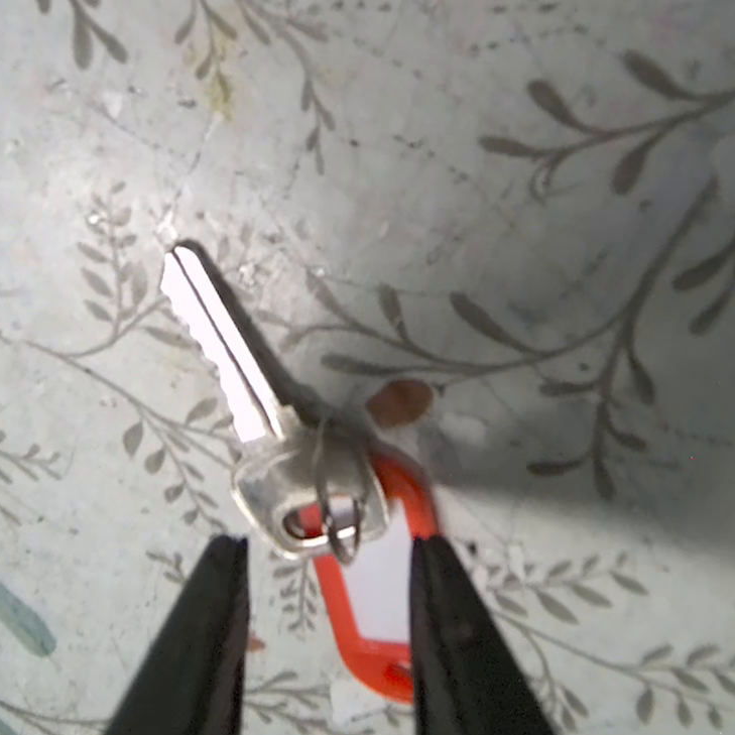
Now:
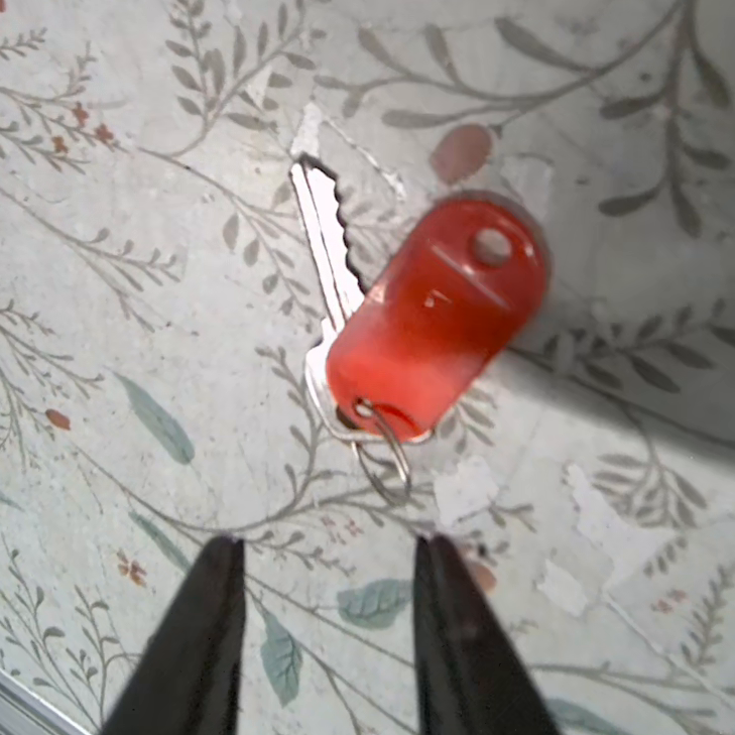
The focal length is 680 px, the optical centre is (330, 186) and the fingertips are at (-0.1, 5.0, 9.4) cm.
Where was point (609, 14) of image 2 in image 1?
[559, 310]
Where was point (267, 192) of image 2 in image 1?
[182, 406]
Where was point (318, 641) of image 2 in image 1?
out of view
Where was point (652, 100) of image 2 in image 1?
[588, 387]
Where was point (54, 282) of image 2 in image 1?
out of view
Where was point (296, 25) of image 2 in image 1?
[239, 258]
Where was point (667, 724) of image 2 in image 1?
out of view
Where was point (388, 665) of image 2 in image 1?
out of view
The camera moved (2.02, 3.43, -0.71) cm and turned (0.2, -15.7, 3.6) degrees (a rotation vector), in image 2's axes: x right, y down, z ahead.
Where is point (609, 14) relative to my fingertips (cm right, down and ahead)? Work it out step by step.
Same point in image 1: (559, 310)
Lens distortion: small
Corrected for the turn = (559, 310) rotated by (-0.2, 15.7, -3.6) degrees = (803, 308)
Disparity in y = 308 − 14 = 294 px
Pixels from centre = 308 − 186 = 122 px
Depth = (focal length × move down − pixels from centre × move ahead) ÷ disparity = (680 × 3.43 − 122 × (-0.71)) ÷ 294 = (2332.4 − (-86.62)) ÷ 294 = 2419.02 ÷ 294 = 8.2 cm
Right of the camera = (x − centre x) × depth ÷ focal length = (609 − 330) × 8.2 ÷ 680 = 3.4 cm
Down from the camera = (y − centre y) × depth ÷ focal length = (14 − 186) × 8.2 ÷ 680 = -2.1 cm
Offset = (right, down, depth) − fingertips = (3.4, -2.1, 8.2) − (-0.1, 5.0, 9.4) = (3.5, -7.1, -1.2) cm
Between the fingers? no
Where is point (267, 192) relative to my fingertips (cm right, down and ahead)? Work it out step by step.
Same point in image 1: (182, 406)
Lens distortion: small
Corrected for the turn = (182, 406) rotated by (-0.2, 15.7, -3.6) degrees = (384, 407)
Disparity in y = 407 − 192 = 215 px
Pixels from centre = 407 − 186 = 221 px
Depth = (focal length × move down − pixels from centre × move ahead) ÷ disparity = (680 × 3.43 − 221 × (-0.71)) ÷ 215 = (2332.4 − (-156.91)) ÷ 215 = 2489.31 ÷ 215 = 11.6 cm
Right of the camera = (x − centre x) × depth ÷ focal length = (267 − 330) × 11.6 ÷ 680 = -1.1 cm
Down from the camera = (y − centre y) × depth ÷ focal length = (192 − 186) × 11.6 ÷ 680 = 0.1 cm
Offset = (right, down, depth) − fingertips = (-1.1, 0.1, 11.6) − (-0.1, 5.0, 9.4) = (-1.0, -4.9, 2.2) cm
Between the fingers? no
